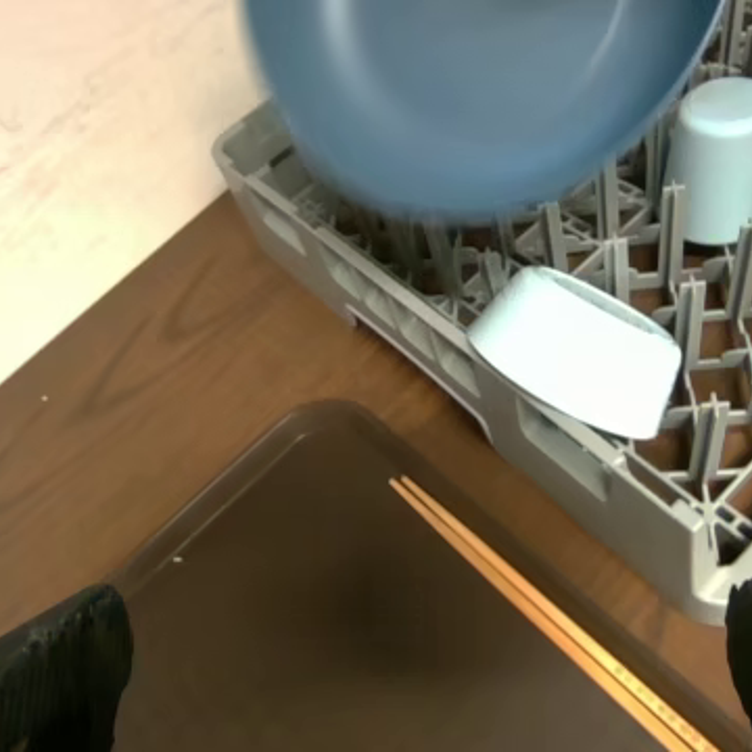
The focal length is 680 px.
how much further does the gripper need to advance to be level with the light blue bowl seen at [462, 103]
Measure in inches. About 10.5 in along the axis.
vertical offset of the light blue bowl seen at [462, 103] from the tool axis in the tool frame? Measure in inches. You'd move 1.9 in up.
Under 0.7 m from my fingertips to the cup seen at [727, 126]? yes
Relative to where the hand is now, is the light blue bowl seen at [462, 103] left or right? Should be right.
